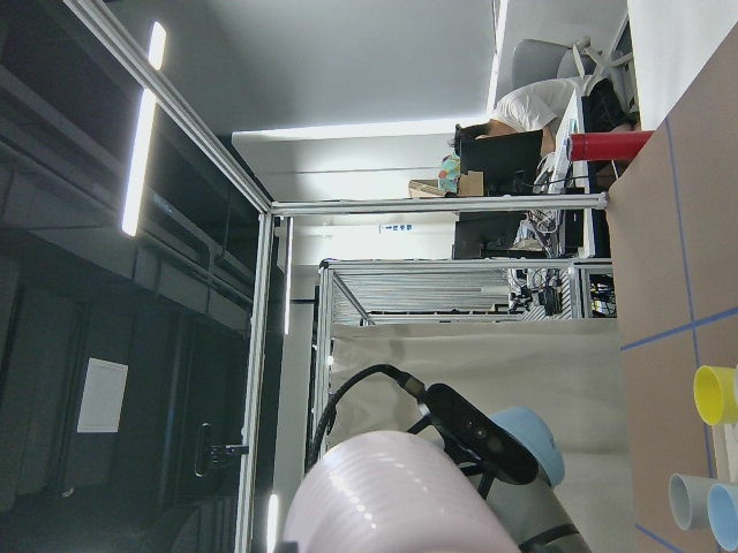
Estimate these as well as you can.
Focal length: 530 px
* **the spot at pixel x=325, y=500 distance from viewpoint (m):** 0.25
* **the spot at pixel x=656, y=495 → the spot at pixel x=686, y=67 length (m):** 0.91
* **the spot at pixel x=574, y=355 vs the spot at pixel x=646, y=120 nearer:** spot at pixel x=646, y=120
* **depth of the spot at pixel x=656, y=495 (m):** 1.08
* **closer one (the spot at pixel x=548, y=120, the spot at pixel x=411, y=370):** spot at pixel x=411, y=370
* **camera range to the spot at pixel x=686, y=67 (m):** 1.15
